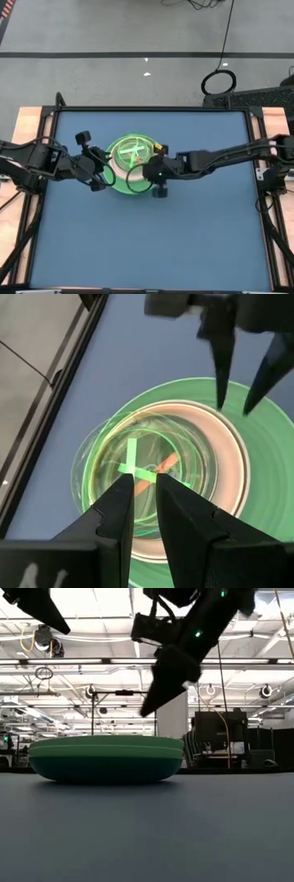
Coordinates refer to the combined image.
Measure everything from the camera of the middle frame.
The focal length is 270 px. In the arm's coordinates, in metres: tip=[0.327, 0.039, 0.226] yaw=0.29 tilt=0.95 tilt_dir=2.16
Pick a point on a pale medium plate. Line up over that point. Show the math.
Pale medium plate: at (231, 470)
Spot straight below the gripper: (209, 560)
Offset right in the image ≈ 0.041 m
Offset up in the image ≈ 0.079 m
Image right, in the arm's axes = (cos(yaw), sin(yaw)) = (cos(0.29), sin(0.29)) = (0.958, 0.286)
Image up, in the arm's axes = (-sin(yaw), cos(yaw)) = (-0.286, 0.958)
Move = offset right × image right + offset up × image up = 0.041 × (0.958, 0.286) + 0.079 × (-0.286, 0.958) = (0.017, 0.087) m
Goal = tip + move = (0.327, 0.039) + (0.017, 0.087) = (0.344, 0.126) m
Distance to move = √(0.017² + 0.087²) = 0.089 m
Already lined up (within 0.02 m)? 0.089 ≥ 0.02, so no
